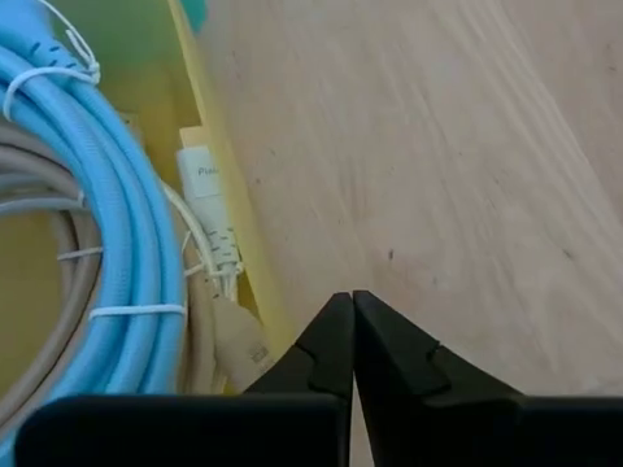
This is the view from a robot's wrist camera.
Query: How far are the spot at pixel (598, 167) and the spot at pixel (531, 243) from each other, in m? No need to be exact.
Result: about 0.04 meters
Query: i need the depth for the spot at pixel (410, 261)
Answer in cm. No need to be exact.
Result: about 16 centimeters
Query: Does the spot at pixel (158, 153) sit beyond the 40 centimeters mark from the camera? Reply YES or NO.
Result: NO
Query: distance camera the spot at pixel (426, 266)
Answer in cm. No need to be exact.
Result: about 16 centimeters
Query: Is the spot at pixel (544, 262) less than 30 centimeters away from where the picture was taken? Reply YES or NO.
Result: YES
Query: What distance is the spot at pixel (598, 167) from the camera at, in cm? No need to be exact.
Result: about 16 centimeters
